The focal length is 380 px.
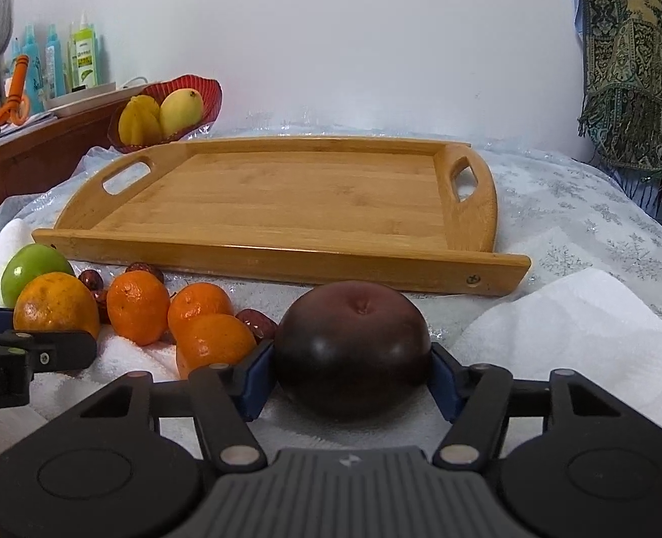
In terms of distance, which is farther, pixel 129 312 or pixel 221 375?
pixel 129 312

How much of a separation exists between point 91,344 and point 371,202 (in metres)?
0.226

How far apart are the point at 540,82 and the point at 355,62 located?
37.5 centimetres

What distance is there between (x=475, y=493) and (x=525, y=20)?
2.588 ft

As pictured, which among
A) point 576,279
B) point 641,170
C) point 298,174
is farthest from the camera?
point 641,170

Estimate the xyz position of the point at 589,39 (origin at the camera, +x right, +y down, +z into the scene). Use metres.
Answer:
(0.485, -0.435, 0.485)

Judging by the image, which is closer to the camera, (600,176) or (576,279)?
(576,279)

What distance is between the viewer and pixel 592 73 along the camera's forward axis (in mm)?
510

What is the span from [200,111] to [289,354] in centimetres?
53.7

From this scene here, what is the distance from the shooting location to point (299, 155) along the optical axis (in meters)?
0.416

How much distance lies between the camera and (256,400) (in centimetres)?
10.5

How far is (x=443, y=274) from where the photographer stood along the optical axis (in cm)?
19.8

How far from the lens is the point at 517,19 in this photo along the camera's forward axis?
1.770 ft

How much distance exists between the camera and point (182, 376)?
0.148 meters

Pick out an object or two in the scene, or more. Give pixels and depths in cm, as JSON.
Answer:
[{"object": "folded white towel", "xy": [583, 319], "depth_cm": 17.2}, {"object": "dark purple round fruit", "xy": [353, 344], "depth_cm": 11.6}]

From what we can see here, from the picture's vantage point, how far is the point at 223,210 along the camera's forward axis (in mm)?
298

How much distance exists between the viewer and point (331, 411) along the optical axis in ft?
0.389

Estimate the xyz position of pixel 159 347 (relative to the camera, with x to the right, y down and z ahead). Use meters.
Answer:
(-0.094, 0.044, 0.188)
